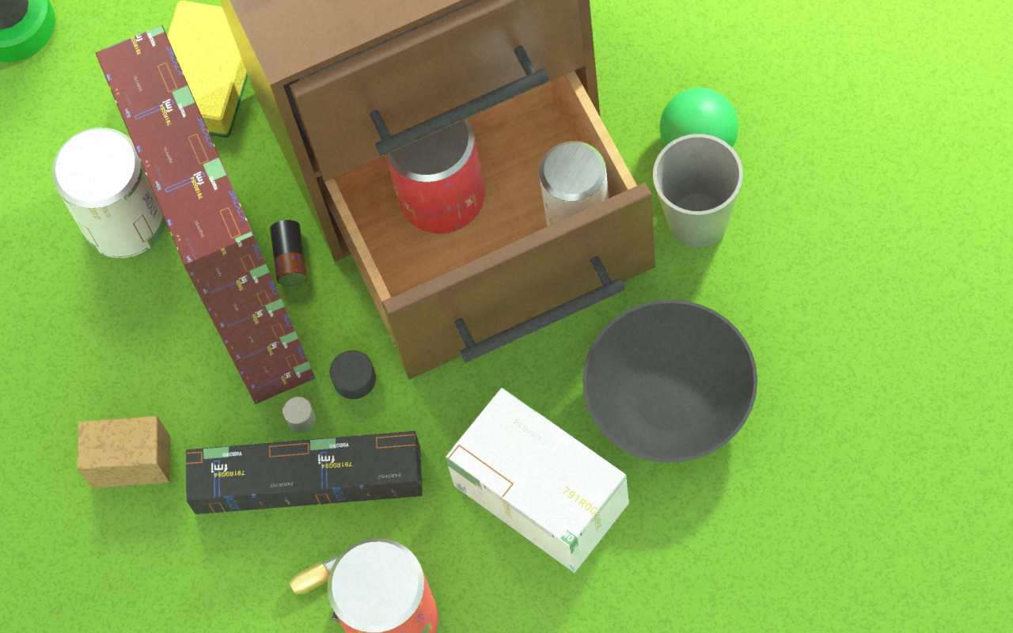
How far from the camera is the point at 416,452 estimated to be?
1.89m

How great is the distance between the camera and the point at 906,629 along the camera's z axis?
6.033ft

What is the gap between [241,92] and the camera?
2.06 metres

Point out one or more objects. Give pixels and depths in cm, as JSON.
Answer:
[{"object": "box", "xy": [538, 479], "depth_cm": 183.2}, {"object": "battery", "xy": [288, 252], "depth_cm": 197.8}]

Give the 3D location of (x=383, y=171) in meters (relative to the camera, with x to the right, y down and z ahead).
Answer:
(-0.105, -0.124, 2.007)

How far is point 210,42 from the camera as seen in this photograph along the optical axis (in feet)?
6.72

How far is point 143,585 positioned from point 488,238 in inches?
16.05

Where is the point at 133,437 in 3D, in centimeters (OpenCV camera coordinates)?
(-30.3, 9.9, 189.9)

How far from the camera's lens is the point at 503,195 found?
1998mm

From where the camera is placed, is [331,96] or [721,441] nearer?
[331,96]

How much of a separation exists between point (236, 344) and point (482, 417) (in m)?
0.20

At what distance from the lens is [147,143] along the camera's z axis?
1.73 m

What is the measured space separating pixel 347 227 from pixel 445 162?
96mm

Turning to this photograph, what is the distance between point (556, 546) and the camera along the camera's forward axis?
72.44 inches

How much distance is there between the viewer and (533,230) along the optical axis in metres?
1.98

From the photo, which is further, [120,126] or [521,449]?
[120,126]

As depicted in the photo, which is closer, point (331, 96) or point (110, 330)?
point (331, 96)

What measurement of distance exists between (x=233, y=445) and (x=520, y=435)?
256mm
